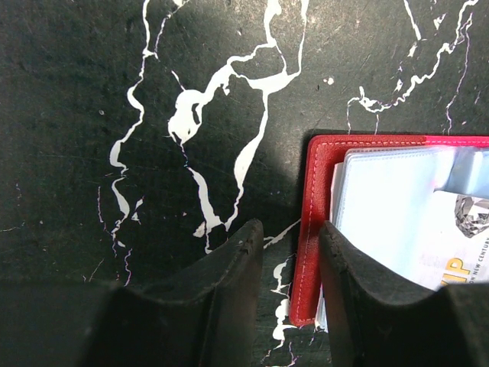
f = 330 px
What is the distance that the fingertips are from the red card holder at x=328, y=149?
about 3.8 cm
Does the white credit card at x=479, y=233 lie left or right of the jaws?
right
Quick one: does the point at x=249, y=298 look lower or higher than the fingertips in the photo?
lower
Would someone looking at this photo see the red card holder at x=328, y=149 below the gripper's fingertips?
no
